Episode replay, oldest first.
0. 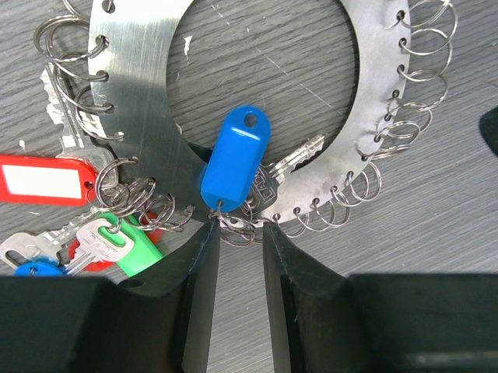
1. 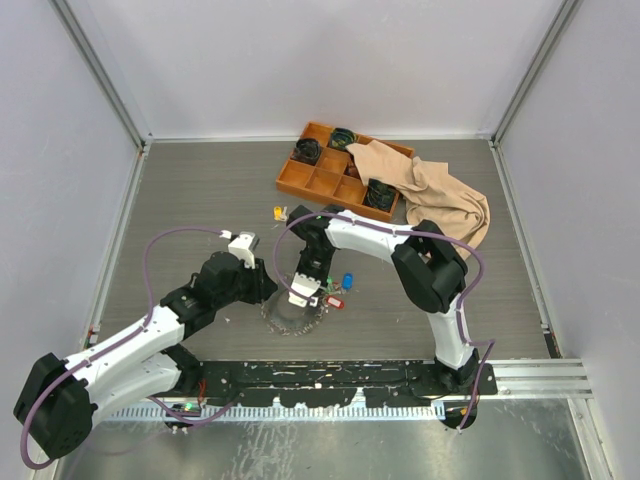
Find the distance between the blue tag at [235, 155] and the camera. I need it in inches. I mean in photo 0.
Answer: about 5 inches
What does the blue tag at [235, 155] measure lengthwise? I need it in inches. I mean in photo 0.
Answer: about 2 inches
